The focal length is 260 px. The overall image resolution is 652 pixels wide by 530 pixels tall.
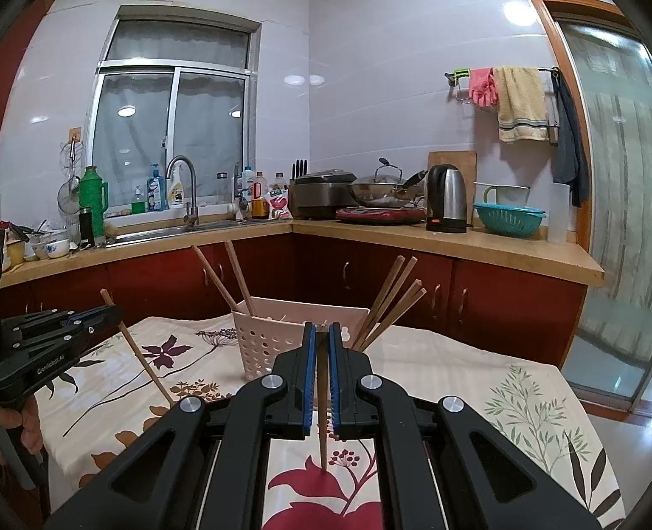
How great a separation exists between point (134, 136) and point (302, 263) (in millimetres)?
1338

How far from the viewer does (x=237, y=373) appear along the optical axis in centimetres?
42.2

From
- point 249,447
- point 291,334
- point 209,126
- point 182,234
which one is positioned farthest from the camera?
point 209,126

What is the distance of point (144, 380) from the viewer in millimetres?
360

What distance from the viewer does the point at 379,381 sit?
7.6 cm

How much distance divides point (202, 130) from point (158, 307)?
124.7 cm

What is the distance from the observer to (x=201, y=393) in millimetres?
359

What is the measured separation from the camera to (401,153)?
127.6cm

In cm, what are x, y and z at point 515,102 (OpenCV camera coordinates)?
(75.8, -64.6, 68.4)

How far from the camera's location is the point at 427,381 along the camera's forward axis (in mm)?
393

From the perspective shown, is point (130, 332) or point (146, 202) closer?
point (130, 332)

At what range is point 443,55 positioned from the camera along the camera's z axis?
917 mm

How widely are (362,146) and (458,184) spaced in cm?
85.5

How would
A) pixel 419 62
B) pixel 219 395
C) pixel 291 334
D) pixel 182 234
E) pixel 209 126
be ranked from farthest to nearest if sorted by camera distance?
pixel 209 126
pixel 419 62
pixel 182 234
pixel 219 395
pixel 291 334

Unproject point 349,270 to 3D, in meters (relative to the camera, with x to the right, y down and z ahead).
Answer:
(0.085, 0.020, 0.928)

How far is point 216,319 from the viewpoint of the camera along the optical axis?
2.294ft

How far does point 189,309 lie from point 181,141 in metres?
1.151

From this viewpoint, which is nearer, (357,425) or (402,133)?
(357,425)

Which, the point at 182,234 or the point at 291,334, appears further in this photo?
the point at 182,234

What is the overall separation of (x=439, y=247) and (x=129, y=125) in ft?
5.865

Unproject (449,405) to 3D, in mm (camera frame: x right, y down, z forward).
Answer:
(36, 41, 62)

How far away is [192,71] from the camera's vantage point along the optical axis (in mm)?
1190

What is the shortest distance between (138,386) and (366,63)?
72.46 inches
